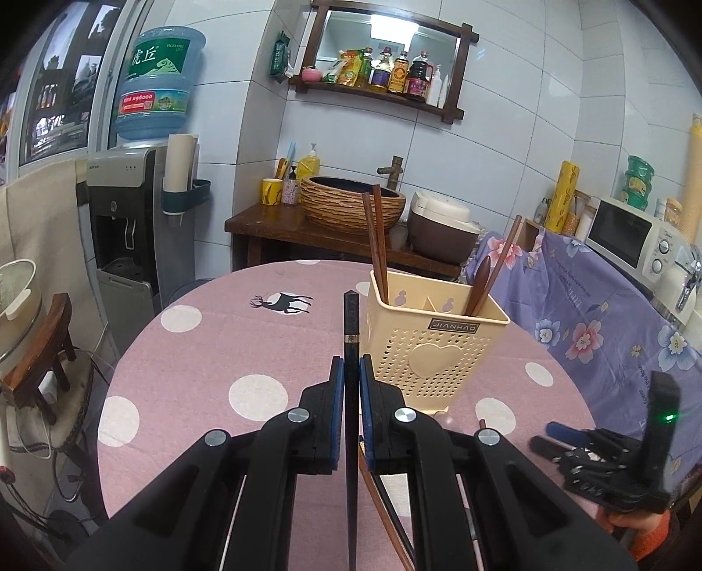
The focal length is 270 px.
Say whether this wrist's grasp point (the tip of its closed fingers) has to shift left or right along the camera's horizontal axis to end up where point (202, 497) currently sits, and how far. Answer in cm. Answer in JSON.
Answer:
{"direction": "left", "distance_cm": 3.3}

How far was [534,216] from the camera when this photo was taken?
1.164m

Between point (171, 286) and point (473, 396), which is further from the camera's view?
point (171, 286)

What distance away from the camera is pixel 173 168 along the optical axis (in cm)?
56.3

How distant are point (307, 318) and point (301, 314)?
14 millimetres

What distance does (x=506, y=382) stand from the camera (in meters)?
0.386

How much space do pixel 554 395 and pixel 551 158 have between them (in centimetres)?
129.9

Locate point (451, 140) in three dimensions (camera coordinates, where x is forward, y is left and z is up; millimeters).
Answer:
(1037, -461, 710)

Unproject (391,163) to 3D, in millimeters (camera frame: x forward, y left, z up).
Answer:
(1046, -169, 559)

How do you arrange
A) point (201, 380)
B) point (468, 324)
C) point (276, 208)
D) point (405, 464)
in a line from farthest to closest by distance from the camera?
1. point (276, 208)
2. point (201, 380)
3. point (468, 324)
4. point (405, 464)

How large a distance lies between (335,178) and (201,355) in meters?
0.951

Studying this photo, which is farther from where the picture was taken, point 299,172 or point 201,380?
point 299,172

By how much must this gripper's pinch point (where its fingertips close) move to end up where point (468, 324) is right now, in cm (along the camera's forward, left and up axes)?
(10.4, -10.9, 0.7)

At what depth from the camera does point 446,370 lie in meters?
0.273

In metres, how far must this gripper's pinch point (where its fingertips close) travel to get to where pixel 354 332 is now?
0.022

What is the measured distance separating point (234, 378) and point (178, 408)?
0.084 m

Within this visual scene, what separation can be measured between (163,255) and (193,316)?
20.28 inches

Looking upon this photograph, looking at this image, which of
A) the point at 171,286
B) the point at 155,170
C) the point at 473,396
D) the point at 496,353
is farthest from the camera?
the point at 171,286

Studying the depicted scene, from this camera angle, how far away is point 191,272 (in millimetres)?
949

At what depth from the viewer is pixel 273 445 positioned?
0.202 ft

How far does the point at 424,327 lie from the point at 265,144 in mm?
1043

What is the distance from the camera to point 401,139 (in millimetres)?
1054

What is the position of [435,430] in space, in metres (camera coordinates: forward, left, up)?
(0.067, -0.024, -0.039)

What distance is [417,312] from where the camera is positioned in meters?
0.223

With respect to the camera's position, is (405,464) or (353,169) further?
(353,169)

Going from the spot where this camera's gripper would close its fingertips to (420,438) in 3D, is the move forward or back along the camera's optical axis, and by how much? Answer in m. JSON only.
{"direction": "back", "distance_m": 0.066}

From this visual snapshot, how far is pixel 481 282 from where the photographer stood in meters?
0.284
